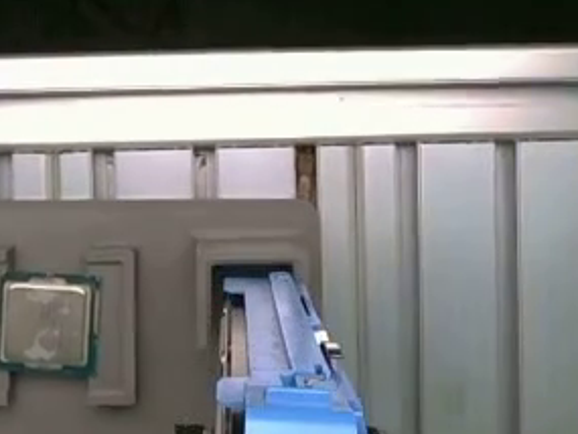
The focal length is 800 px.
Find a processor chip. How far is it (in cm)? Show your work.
Position in the image: (47, 309)
Edge pixels: (45, 372), (50, 275)
Span in the image = sqrt((50 - 45)**2 + (372 - 275)**2) = 97 px
Actual span ~ 3.6 cm
Depth = focal length * actual span / span in the image = 800 * 3.6 / 97 = 29.7 cm
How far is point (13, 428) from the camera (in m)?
0.308
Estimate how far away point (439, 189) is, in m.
0.320
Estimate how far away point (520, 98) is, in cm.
32.1
